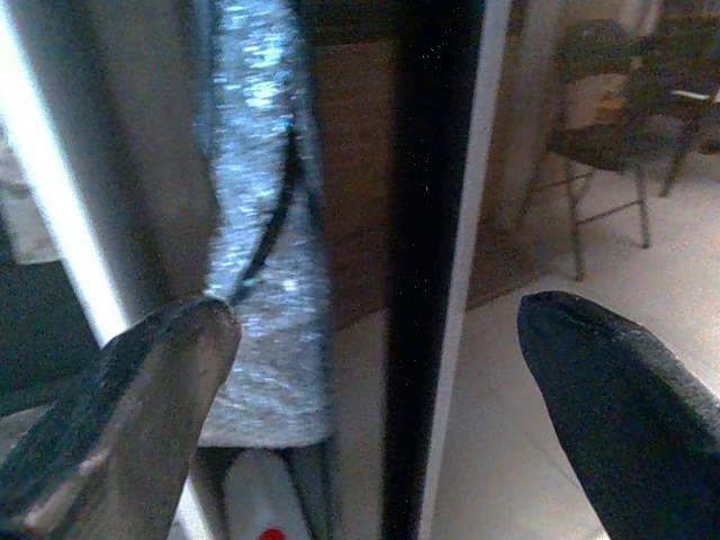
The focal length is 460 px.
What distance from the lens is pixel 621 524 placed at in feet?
0.235

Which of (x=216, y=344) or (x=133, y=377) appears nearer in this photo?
(x=133, y=377)

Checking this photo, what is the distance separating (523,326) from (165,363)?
72 millimetres

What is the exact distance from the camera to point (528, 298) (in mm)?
95

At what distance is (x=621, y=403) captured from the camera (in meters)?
0.068

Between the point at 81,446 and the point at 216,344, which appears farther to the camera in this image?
the point at 216,344

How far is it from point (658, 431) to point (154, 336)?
7.6cm

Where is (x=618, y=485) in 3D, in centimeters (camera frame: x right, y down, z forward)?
(4.1, 3.5, 7.1)

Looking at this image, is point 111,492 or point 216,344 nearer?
point 111,492

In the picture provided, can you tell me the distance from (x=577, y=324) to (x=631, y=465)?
0.023m

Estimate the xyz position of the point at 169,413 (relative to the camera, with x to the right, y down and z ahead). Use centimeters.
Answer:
(-3.0, 2.3, 7.0)

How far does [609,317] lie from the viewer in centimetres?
7.8

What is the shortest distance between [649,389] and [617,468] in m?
0.016

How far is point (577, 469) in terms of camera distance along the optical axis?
0.081m

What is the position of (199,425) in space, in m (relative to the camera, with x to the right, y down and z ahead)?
(-0.031, 0.031, 0.086)

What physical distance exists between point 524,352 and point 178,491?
7.4 centimetres

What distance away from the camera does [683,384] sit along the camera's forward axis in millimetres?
63

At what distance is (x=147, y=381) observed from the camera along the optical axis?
6.4cm

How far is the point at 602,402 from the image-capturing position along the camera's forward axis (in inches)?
2.84

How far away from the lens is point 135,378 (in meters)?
0.064
